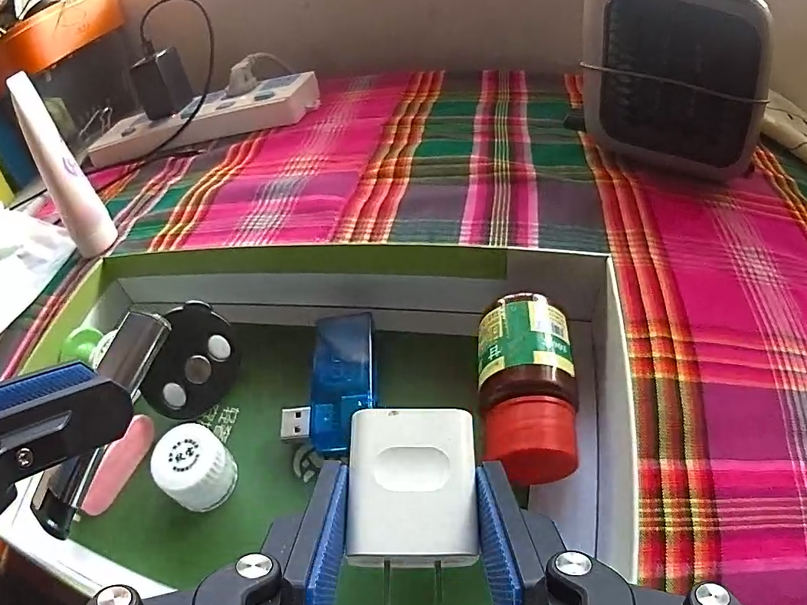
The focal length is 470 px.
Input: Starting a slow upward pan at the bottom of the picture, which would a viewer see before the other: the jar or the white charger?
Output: The white charger.
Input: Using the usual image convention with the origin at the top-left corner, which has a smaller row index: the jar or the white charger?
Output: The jar.
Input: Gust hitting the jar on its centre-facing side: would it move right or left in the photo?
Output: Right.
